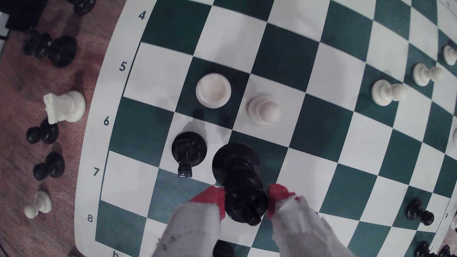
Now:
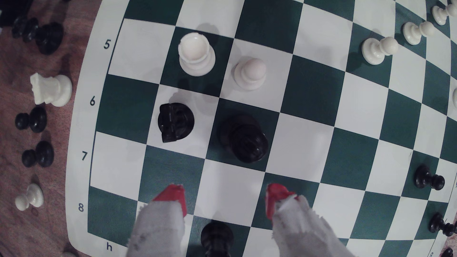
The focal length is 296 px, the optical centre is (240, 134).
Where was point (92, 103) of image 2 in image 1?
[106, 123]
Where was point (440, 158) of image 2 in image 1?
[433, 193]
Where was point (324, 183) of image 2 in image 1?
[322, 213]
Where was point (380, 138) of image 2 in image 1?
[379, 174]
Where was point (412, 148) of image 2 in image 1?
[408, 184]
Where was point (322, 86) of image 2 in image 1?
[330, 124]
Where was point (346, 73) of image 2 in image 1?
[354, 113]
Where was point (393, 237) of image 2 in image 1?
out of view
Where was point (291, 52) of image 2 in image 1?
[304, 90]
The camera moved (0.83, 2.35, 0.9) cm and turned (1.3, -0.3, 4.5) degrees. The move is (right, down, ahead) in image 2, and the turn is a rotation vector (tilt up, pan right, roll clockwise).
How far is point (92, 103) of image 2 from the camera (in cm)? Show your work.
Match in image 1: (106, 123)
Lens distortion: too large to triangulate
Depth by eye ≈ 16.7 cm
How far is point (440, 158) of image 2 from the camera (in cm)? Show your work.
Match in image 1: (433, 193)
Lens distortion: too large to triangulate
Depth by eye ≈ 19.2 cm
